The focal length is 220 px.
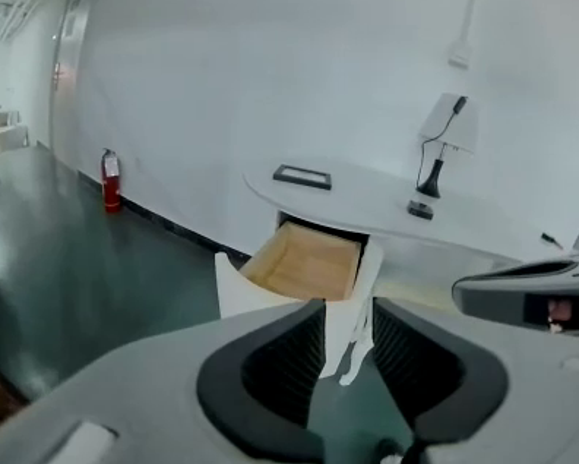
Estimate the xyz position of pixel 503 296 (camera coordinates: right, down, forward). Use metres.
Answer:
(0.124, 0.047, 0.094)

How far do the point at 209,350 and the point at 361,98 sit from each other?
960mm

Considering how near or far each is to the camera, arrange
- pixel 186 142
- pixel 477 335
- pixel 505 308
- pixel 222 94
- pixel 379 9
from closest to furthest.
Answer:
pixel 477 335, pixel 505 308, pixel 379 9, pixel 222 94, pixel 186 142

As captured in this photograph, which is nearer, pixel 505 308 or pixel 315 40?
pixel 505 308

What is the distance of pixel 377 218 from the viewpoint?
452mm

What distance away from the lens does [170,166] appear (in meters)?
1.328

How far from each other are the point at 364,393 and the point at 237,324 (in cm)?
95.7

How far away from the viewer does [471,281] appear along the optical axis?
0.125m

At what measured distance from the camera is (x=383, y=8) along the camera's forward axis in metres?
0.563

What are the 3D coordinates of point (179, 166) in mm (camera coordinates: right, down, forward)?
(-677, -369, 1298)

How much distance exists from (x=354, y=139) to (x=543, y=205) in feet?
3.271

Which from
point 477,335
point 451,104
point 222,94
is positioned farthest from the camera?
point 222,94

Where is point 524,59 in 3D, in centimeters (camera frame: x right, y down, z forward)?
(92.8, -69.7, 39.2)

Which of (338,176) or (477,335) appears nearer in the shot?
(477,335)

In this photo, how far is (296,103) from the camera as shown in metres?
0.885

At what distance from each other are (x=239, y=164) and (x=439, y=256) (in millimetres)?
1119

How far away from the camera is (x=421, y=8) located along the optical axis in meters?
0.498

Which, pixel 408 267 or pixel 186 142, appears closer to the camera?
pixel 408 267

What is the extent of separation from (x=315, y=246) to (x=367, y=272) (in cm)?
17.2

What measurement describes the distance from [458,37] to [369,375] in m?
1.467

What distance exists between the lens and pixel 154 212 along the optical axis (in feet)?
5.136

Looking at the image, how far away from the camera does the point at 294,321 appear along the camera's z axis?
9.6 cm

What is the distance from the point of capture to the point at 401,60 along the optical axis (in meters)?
0.637
